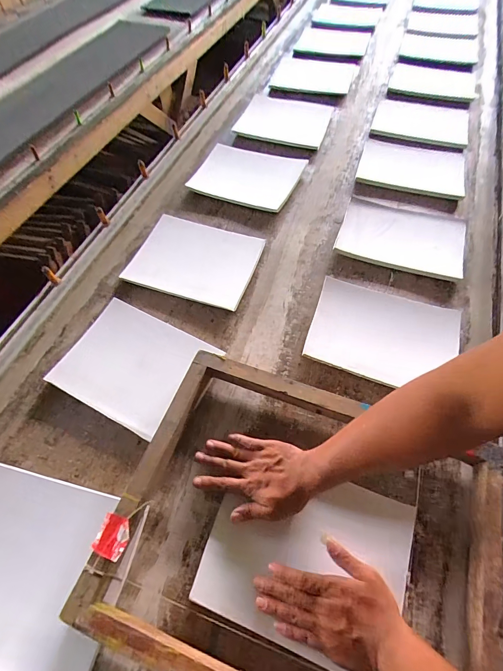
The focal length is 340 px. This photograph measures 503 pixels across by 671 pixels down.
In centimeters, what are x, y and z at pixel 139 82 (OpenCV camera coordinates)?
(-39.3, -88.9, 121.1)

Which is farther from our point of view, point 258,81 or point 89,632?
point 258,81

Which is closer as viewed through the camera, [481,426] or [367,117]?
[481,426]

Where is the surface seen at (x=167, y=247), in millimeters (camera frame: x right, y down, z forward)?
(-188, -198, 774)

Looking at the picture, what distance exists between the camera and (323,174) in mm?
901

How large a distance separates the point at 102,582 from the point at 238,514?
0.626ft

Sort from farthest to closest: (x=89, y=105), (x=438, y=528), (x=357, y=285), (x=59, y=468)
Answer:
(x=89, y=105)
(x=357, y=285)
(x=59, y=468)
(x=438, y=528)

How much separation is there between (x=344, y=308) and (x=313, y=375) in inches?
6.31

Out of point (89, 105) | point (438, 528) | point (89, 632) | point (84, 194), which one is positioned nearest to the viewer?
point (89, 632)

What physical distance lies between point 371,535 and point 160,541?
30.1 cm

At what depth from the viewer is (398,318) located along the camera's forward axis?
2.228 ft

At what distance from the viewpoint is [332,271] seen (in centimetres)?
75.3

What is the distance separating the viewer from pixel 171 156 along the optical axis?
35.80 inches

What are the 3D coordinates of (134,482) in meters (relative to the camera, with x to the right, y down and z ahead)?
(-0.170, 0.214, 0.500)

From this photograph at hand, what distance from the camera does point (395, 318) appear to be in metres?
0.679

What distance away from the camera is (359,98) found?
3.568ft

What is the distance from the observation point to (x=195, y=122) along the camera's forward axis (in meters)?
0.974

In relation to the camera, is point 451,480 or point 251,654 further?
point 451,480

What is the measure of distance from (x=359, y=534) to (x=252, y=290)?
0.470 metres

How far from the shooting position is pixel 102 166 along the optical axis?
4.671ft

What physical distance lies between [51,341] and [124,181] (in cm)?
106.0

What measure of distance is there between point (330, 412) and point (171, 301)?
0.389 m

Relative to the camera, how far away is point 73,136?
1.067 metres
